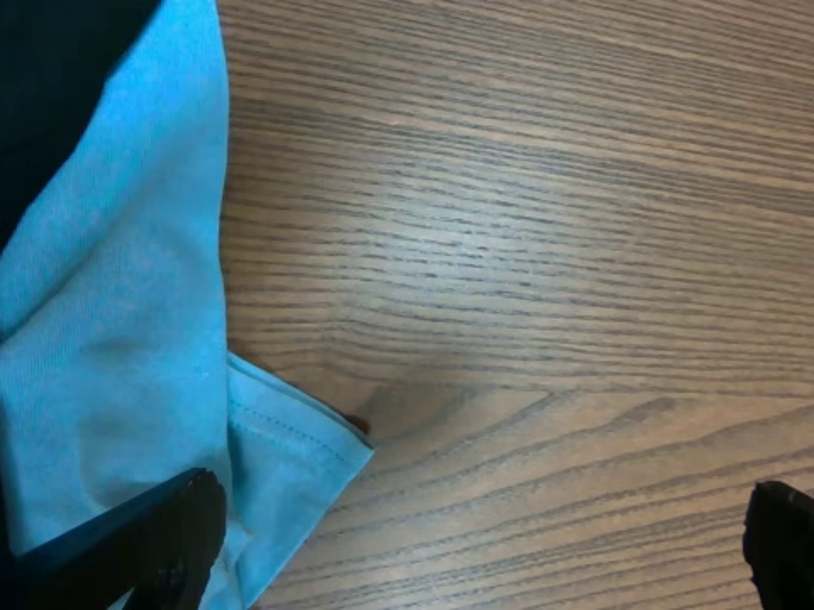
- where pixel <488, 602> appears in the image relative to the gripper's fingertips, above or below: below
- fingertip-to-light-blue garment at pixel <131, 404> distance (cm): 12
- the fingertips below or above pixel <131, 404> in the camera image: below
